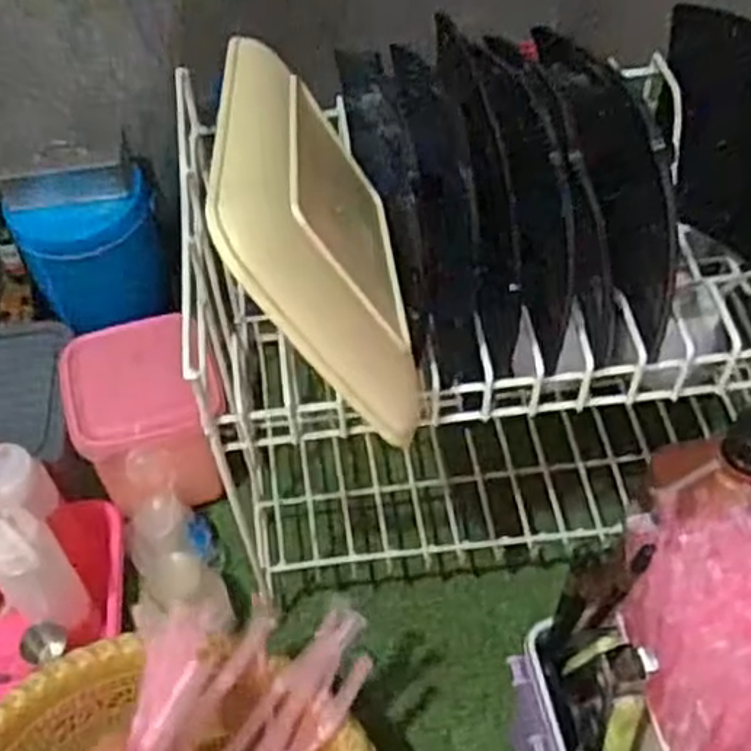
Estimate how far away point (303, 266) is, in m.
0.43
